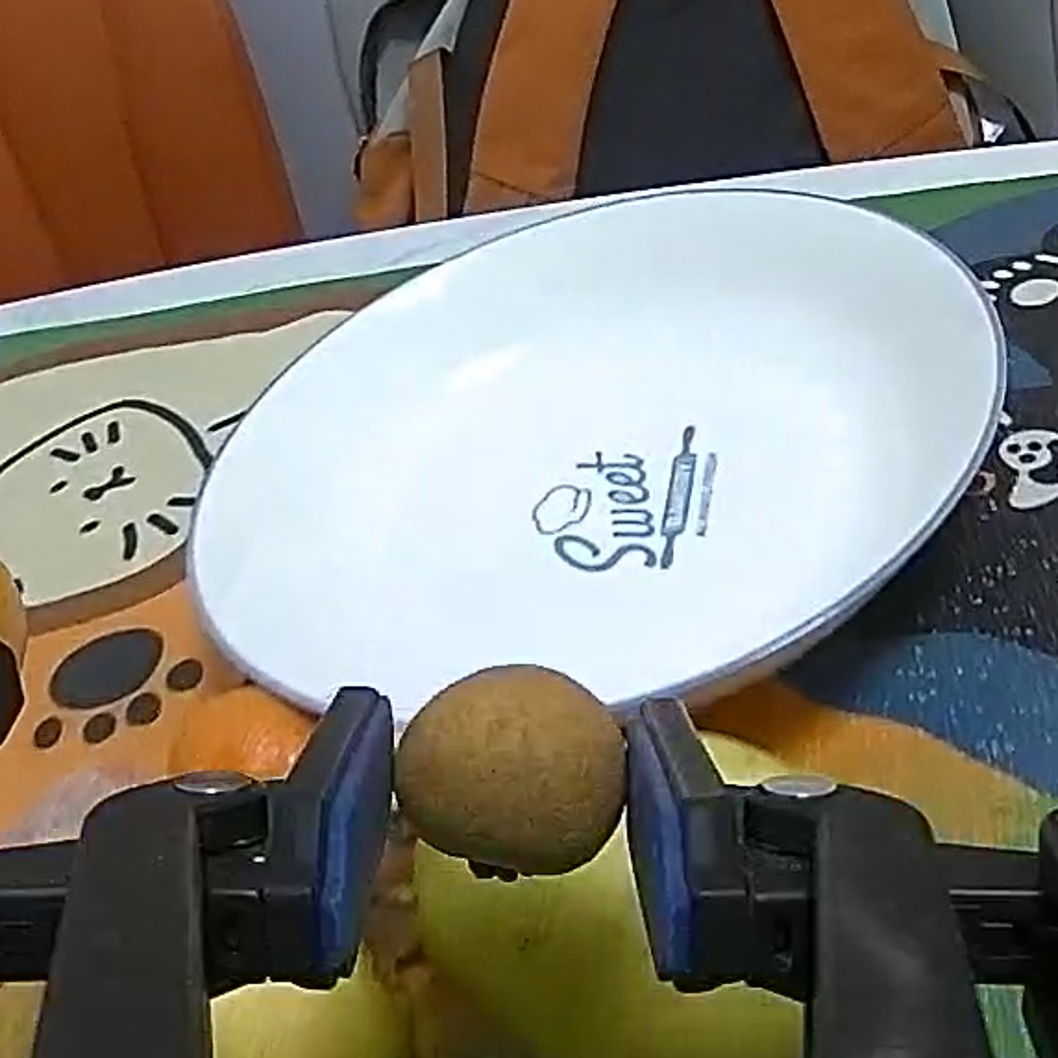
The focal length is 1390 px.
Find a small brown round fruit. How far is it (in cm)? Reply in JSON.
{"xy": [513, 753], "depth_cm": 13.1}
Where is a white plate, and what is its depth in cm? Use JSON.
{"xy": [637, 444], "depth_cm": 37.1}
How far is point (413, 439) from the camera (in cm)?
39.0
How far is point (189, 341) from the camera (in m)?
0.531
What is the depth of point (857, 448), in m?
0.336
